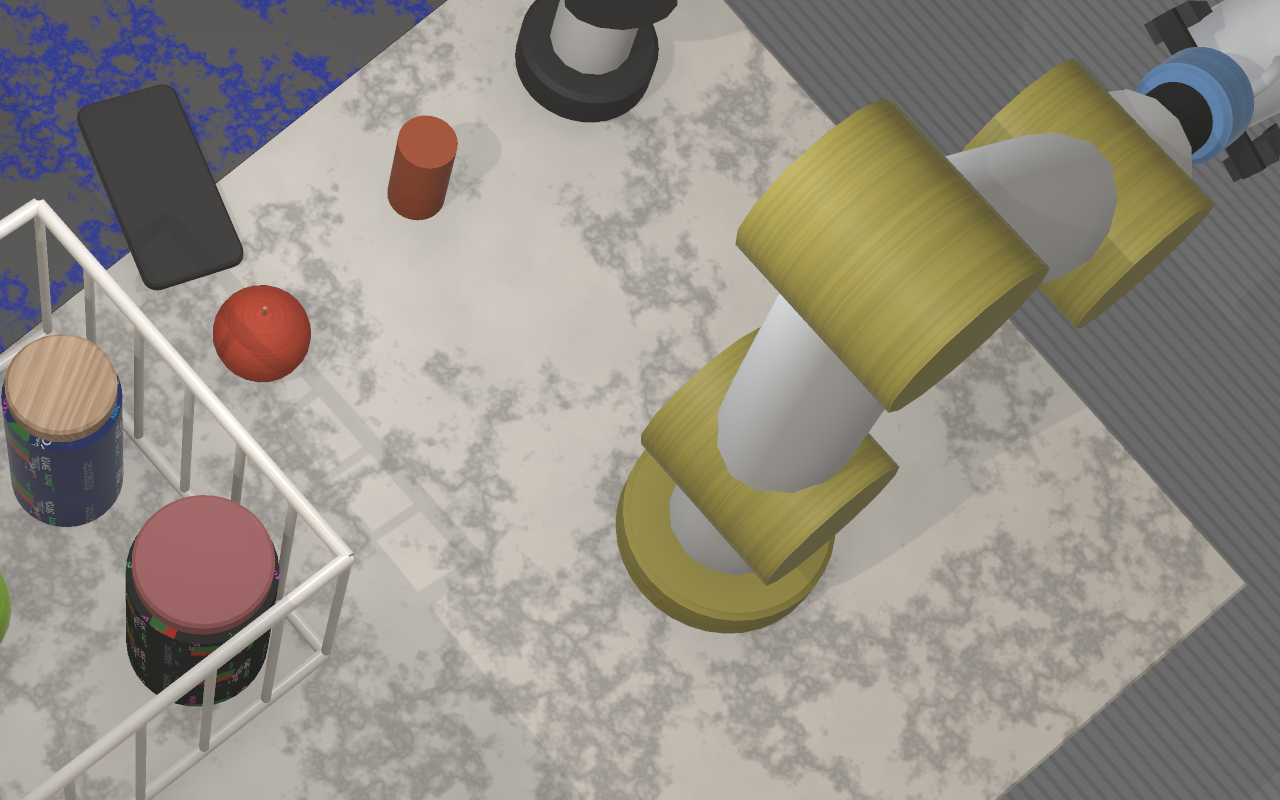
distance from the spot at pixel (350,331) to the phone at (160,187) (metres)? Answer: Roughly 0.16 m
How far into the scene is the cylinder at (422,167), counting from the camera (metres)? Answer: Roughly 1.60 m
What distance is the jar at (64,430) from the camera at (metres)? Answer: Roughly 1.40 m
